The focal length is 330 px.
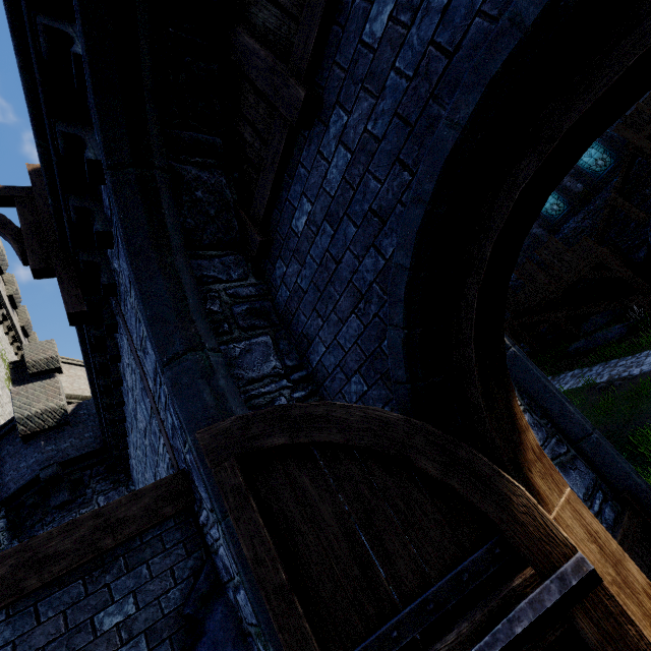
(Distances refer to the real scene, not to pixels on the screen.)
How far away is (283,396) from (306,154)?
203cm

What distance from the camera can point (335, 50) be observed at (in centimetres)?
214

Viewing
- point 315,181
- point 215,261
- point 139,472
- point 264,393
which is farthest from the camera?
point 139,472

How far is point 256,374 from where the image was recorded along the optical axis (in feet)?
9.66

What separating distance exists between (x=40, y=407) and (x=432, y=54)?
15069mm

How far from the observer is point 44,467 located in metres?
10.8

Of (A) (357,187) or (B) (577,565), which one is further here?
(A) (357,187)

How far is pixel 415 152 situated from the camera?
1.85 metres

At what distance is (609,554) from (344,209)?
2.61m

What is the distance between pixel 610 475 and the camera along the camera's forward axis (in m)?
3.83

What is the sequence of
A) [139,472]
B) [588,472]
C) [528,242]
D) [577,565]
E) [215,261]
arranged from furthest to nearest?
[528,242], [139,472], [588,472], [215,261], [577,565]

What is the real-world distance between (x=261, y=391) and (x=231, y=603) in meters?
2.50

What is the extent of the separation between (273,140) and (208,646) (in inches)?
188

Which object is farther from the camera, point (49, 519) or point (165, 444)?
point (49, 519)

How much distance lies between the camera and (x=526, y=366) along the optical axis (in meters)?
4.41

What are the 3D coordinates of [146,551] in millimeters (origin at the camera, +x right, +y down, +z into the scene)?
(-2031, 2575, 3703)

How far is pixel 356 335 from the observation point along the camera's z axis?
2.54 meters

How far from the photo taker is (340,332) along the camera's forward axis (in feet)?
8.81

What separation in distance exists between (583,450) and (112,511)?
5448 mm

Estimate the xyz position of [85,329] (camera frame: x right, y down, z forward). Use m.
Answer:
(-4.91, 0.07, 6.68)

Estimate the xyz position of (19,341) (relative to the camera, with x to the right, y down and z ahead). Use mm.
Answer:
(-19251, 993, 20500)

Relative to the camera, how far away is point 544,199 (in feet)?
5.73

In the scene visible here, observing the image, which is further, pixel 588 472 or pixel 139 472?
pixel 139 472
